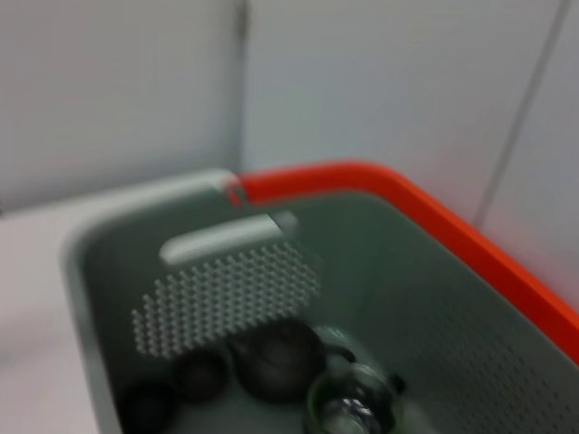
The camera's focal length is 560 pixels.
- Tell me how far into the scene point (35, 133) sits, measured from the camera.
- Roughly 64.3 centimetres.
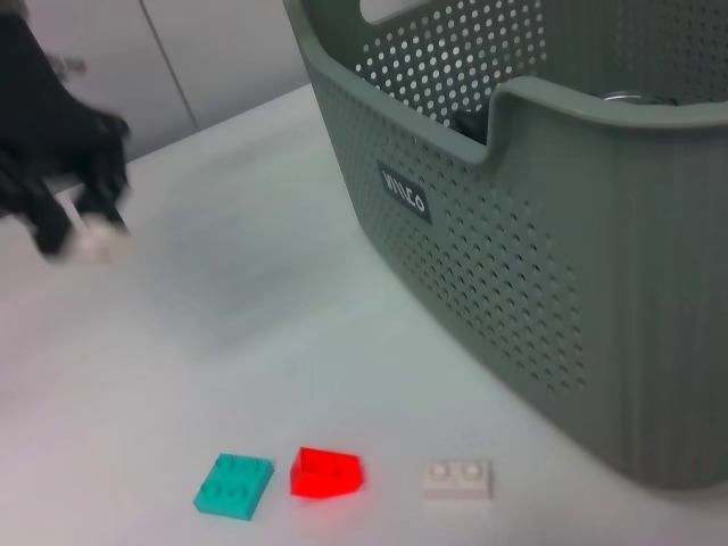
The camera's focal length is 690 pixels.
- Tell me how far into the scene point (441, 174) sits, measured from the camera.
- Roughly 30.8 centimetres.
